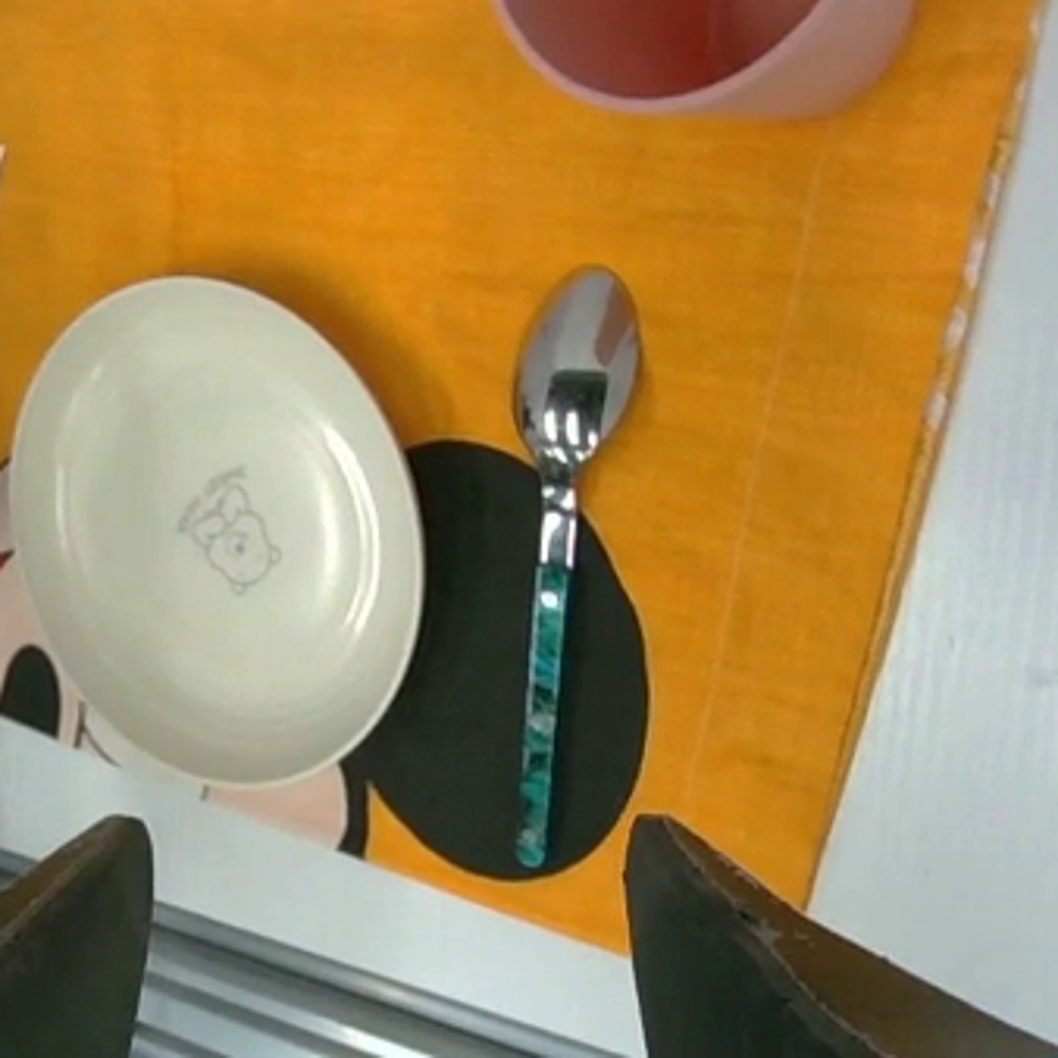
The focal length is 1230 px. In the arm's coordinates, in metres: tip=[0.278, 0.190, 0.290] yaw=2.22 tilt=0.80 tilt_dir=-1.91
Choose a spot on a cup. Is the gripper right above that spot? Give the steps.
Cup: pixel (649, 7)
Where the gripper would land: (830, 555)
Gap right in the image ~ -0.051 m
Gap up in the image ~ 0.151 m
Image right, in the arm's axes = (cos(yaw), sin(yaw)) = (cos(2.22), sin(2.22)) = (-0.605, 0.797)
Image up, in the arm's axes = (-sin(yaw), cos(yaw)) = (-0.797, -0.605)
Move = gap right * image right + gap up * image up = -0.051 * (-0.605, 0.797) + 0.151 * (-0.797, -0.605) = (-0.089, -0.132) m
Goal = tip + move = (0.278, 0.190) + (-0.089, -0.132) = (0.189, 0.058) m
Length of the move = sqrt((-0.089)**2 + (-0.132)**2) = 0.159 m
Lined up (within 0.02 m)? 0.159 >= 0.02, so no
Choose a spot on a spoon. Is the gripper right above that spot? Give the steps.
Spoon: pixel (580, 355)
Where the gripper would land: (830, 555)
Gap right in the image ~ -0.083 m
Gap up in the image ~ 0.059 m
Image right, in the arm's axes = (cos(yaw), sin(yaw)) = (cos(2.22), sin(2.22)) = (-0.605, 0.797)
Image up, in the arm's axes = (-sin(yaw), cos(yaw)) = (-0.797, -0.605)
Move = gap right * image right + gap up * image up = -0.083 * (-0.605, 0.797) + 0.059 * (-0.797, -0.605) = (0.003, -0.102) m
Goal = tip + move = (0.278, 0.190) + (0.003, -0.102) = (0.281, 0.088) m
Length of the move = sqrt(0.003**2 + (-0.102)**2) = 0.102 m
Lined up (within 0.02 m)? 0.102 >= 0.02, so no
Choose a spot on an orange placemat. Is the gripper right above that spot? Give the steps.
Orange placemat: pixel (273, 95)
Where the gripper would land: (830, 555)
Gap right in the image ~ -0.203 m
Gap up in the image ~ 0.150 m
Image right, in the arm's axes = (cos(yaw), sin(yaw)) = (cos(2.22), sin(2.22)) = (-0.605, 0.797)
Image up, in the arm's axes = (-sin(yaw), cos(yaw)) = (-0.797, -0.605)
Move = gap right * image right + gap up * image up = -0.203 * (-0.605, 0.797) + 0.150 * (-0.797, -0.605) = (0.003, -0.253) m
Goal = tip + move = (0.278, 0.190) + (0.003, -0.253) = (0.281, -0.063) m
Length of the move = sqrt(0.003**2 + (-0.253)**2) = 0.253 m
Lined up (within 0.02 m)? 0.253 >= 0.02, so no
